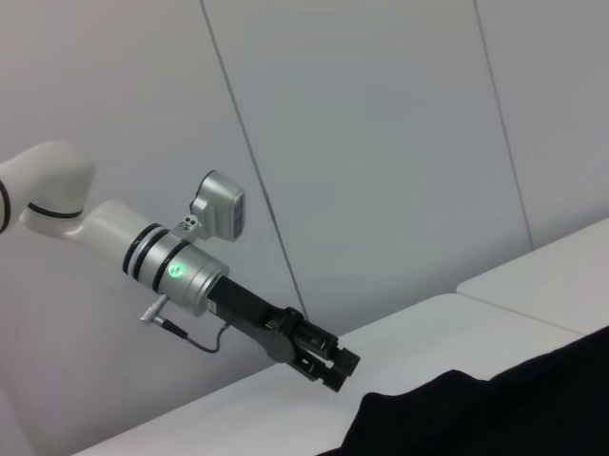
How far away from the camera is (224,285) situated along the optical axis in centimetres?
54.5

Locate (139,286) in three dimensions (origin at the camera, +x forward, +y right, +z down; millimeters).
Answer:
(786, -232, 77)

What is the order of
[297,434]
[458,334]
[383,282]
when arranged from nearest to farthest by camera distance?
[297,434] → [458,334] → [383,282]

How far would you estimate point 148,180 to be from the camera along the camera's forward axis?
0.77m

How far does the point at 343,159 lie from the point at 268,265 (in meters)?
0.19

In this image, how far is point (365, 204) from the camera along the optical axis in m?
0.85

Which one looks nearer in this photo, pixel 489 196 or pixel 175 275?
pixel 175 275

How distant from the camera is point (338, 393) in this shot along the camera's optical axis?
63.9 cm

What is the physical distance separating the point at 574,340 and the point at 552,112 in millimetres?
443

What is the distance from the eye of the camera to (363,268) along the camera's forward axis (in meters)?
0.86

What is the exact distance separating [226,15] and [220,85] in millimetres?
90

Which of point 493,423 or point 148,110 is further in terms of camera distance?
point 148,110

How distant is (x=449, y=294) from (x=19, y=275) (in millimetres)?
578

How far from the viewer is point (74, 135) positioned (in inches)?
29.17

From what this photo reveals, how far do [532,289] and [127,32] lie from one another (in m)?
0.61

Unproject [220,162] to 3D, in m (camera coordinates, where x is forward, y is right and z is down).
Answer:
(0.793, -0.123, -0.092)

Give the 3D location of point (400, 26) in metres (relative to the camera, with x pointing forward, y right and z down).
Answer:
(0.826, 0.128, -0.291)

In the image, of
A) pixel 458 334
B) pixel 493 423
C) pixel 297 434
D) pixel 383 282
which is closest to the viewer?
pixel 493 423

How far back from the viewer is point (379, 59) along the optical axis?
0.83m

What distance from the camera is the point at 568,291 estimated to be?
0.71m

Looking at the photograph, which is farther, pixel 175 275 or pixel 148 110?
pixel 148 110

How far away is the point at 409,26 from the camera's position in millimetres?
830

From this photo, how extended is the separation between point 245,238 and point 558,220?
0.51m
